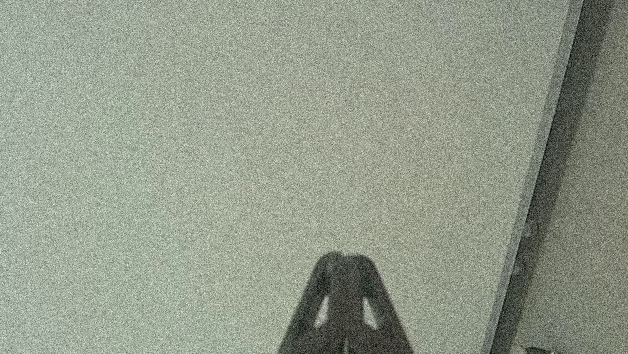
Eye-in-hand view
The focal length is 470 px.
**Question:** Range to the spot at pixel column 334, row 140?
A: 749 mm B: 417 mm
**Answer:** A

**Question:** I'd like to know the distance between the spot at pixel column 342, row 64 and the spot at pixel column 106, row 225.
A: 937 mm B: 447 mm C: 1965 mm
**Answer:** B

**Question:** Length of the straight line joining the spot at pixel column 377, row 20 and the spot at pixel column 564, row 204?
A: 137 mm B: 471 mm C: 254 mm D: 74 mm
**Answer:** B

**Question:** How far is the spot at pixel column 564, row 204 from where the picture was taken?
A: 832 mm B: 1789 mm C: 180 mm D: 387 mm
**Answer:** A

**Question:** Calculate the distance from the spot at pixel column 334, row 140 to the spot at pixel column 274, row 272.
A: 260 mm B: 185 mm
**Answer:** A

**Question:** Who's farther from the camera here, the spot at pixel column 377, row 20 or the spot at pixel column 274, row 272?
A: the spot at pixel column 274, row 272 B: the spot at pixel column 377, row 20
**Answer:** A

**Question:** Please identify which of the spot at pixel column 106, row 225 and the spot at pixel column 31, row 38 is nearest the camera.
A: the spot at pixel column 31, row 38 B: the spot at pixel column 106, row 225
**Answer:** A

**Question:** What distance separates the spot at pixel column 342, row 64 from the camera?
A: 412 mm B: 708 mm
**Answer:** B

